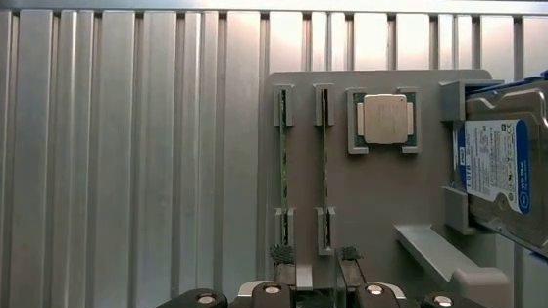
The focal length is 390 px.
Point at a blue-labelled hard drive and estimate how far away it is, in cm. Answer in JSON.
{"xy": [512, 169], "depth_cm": 25.1}
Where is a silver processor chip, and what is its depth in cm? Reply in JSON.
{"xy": [383, 117], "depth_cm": 33.8}
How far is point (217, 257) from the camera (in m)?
0.351
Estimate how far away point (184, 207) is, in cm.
35.4
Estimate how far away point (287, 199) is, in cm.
34.9
